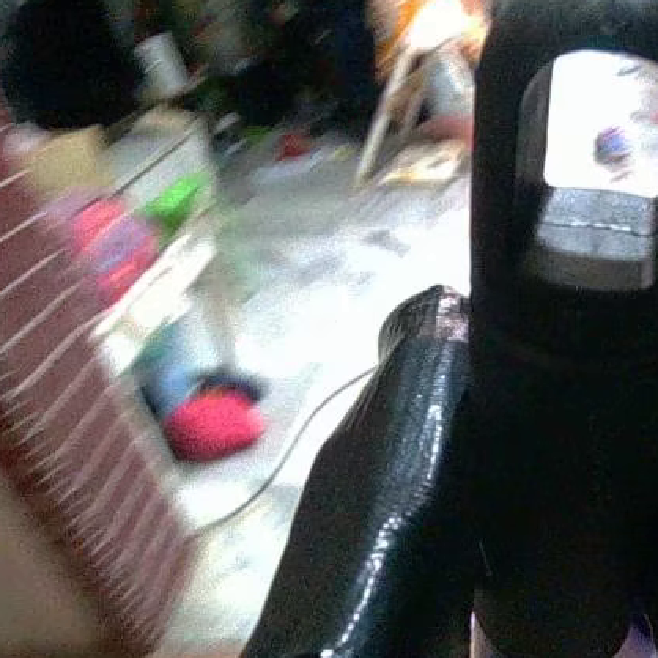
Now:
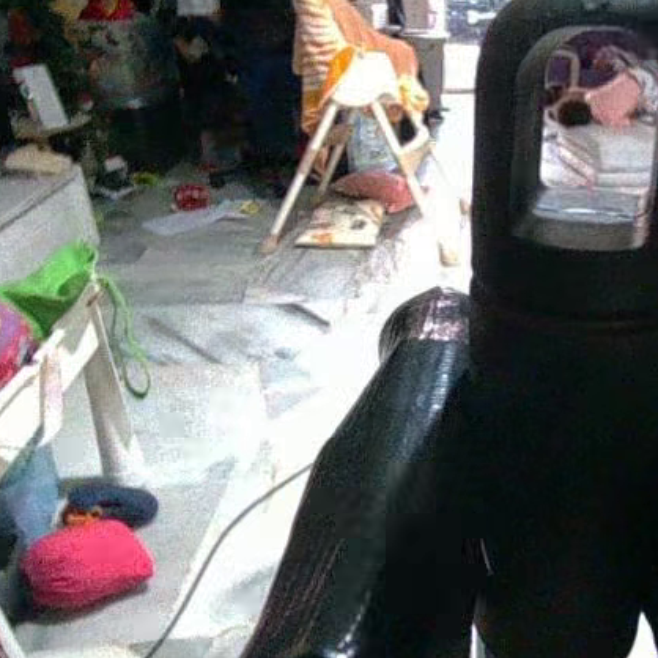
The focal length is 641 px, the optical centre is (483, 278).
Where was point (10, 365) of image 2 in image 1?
[142, 263]
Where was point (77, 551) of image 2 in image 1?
[205, 417]
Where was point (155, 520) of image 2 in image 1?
[262, 400]
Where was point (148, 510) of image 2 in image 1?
[257, 392]
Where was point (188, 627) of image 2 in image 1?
[285, 477]
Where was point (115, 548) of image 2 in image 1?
[232, 418]
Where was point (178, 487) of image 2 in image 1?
[279, 375]
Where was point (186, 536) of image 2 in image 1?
[285, 410]
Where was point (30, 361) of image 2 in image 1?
[157, 262]
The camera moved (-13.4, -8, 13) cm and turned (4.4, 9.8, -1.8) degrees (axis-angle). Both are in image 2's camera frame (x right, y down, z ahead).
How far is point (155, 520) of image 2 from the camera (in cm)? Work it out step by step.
In image 1: (262, 400)
Lens distortion: small
Without the rotation = (262, 400) rotated by (-4.4, -9.8, 1.8) degrees = (120, 454)
Shift in y = 454 − 520 = -66 px
Pixels from centre = 454 − 278 = 176 px
Depth = (focal length × move down − pixels from centre × move ahead) / shift = (641 × (-8) − 176 × 13) / (-66) = (-5128 − 2288) / (-66) = -7416 / (-66) = 112.4 cm
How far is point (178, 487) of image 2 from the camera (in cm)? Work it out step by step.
In image 1: (279, 375)
Lens distortion: small
Without the rotation = (279, 375) rotated by (-4.4, -9.8, 1.8) degrees = (142, 427)
Shift in y = 427 − 487 = -60 px
Pixels from centre = 427 − 278 = 149 px
Depth = (focal length × move down − pixels from centre × move ahead) / shift = (641 × (-8) − 149 × 13) / (-60) = (-5128 − 1937) / (-60) = -7065 / (-60) = 117.8 cm
